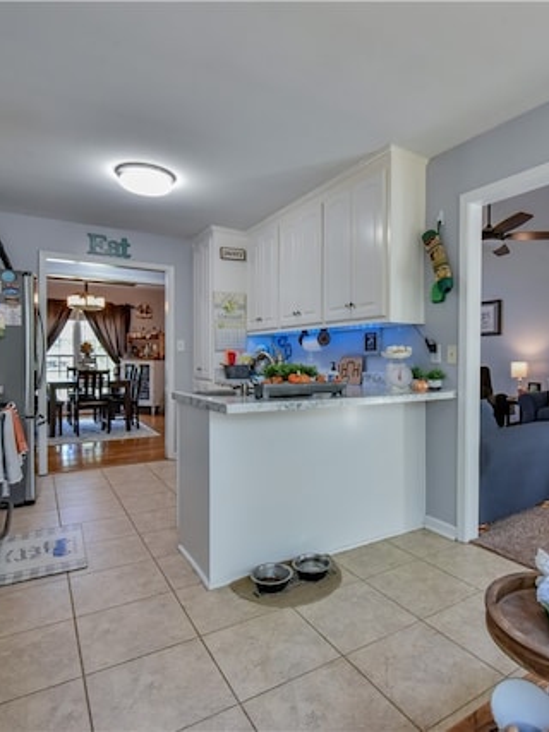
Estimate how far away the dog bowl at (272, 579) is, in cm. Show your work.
Opposite edges: (249, 576), (294, 576)
Real size ≈ 22.7 cm
Size in pixels = 294 - 249 = 45 px
Focal length ≈ 440 px
Distance from the camera = focal length * real size / size in pixels = 440 * 22.7 / 45 = 222.0 cm
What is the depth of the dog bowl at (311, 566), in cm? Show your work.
Opposite edges: (291, 564), (332, 564)
Real size ≈ 21.1 cm
Size in pixels = 332 - 291 = 41 px
Distance from the camera = focal length * real size / size in pixels = 440 * 21.1 / 41 = 226.4 cm
